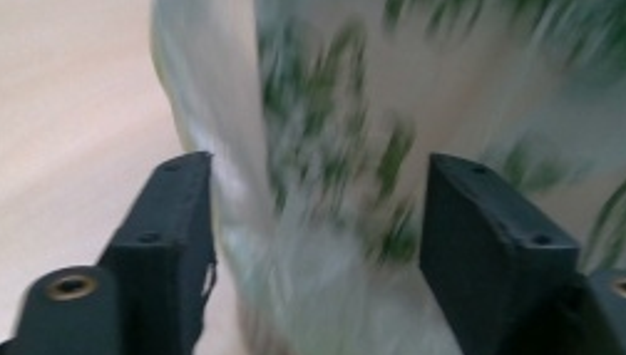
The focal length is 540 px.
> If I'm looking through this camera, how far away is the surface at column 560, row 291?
7.6 centimeters
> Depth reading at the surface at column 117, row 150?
36.4 centimeters
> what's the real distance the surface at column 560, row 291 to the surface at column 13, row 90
40.7 centimeters
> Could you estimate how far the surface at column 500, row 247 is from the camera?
7.8 centimeters
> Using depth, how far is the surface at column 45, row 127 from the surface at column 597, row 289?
37.1 centimeters
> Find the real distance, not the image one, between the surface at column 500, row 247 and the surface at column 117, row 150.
33.0 centimeters
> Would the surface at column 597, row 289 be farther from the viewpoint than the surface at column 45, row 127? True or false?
false
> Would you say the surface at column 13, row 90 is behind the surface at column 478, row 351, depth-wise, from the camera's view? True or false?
true
